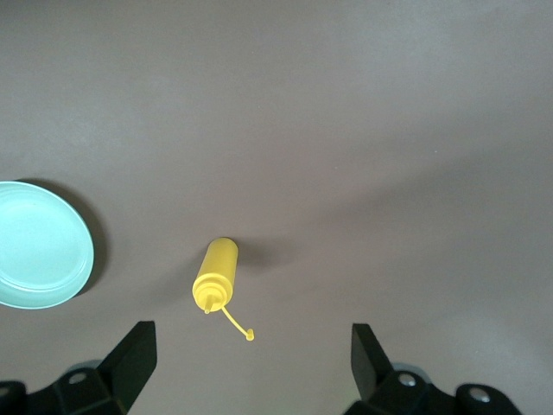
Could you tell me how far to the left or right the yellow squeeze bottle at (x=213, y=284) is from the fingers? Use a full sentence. The side offset from the fingertips to the yellow squeeze bottle at (x=213, y=284) works out to 6 cm to the left.
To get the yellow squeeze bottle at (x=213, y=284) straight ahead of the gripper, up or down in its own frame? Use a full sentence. For pointing at the yellow squeeze bottle at (x=213, y=284), the required vertical shift in the gripper frame is down.
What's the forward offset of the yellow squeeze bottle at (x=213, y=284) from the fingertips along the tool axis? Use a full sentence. To be level with the yellow squeeze bottle at (x=213, y=284), the gripper must still advance 22 cm.
